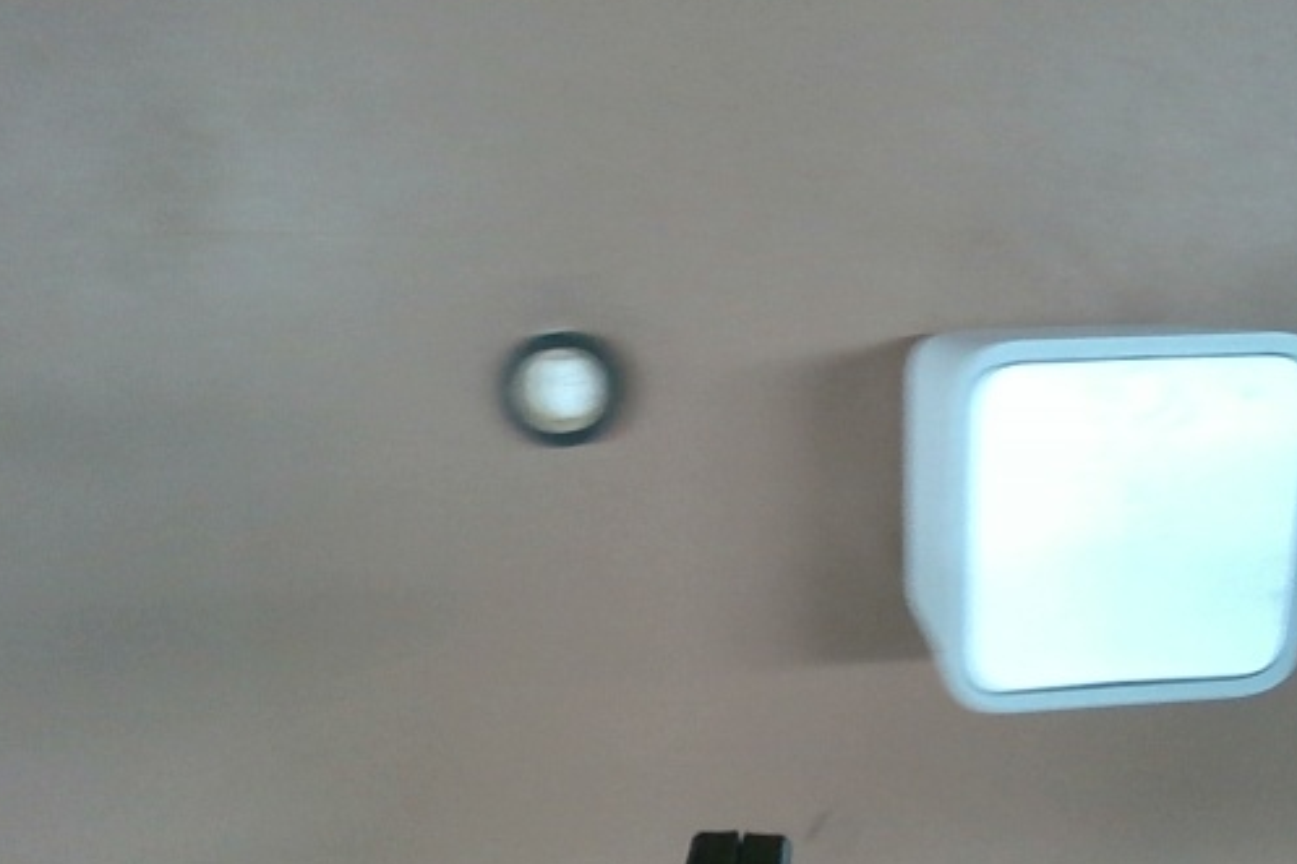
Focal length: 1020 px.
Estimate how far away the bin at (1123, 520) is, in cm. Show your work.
Physical size ≈ 14.4 cm
Edge pixels: (1119, 335), (1119, 703)
Apparent size = 703 - 335 = 368 px
Distance from the camera = focal length * physical size / apparent size = 1020 * 14.4 / 368 = 39.9 cm
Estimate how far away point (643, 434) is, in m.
0.481
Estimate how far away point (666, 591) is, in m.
0.504
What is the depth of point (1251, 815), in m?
0.567
